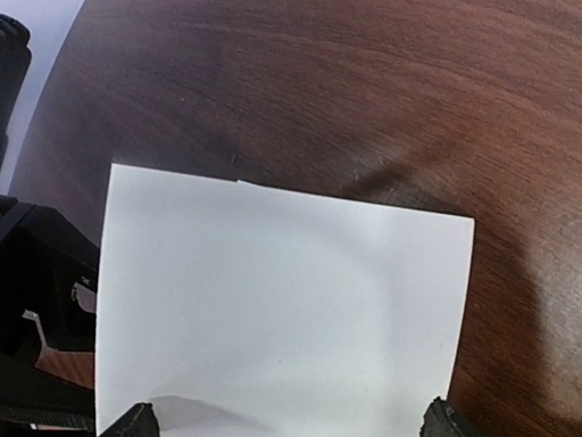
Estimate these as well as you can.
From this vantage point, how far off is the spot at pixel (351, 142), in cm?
Around 13.6 cm
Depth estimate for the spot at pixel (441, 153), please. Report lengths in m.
Around 0.117 m
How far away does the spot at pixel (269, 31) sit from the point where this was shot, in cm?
Around 16.9 cm
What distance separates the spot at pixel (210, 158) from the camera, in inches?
Around 6.9 in
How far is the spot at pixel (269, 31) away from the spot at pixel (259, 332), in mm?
Around 138 mm
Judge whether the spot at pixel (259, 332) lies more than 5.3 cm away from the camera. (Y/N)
Y
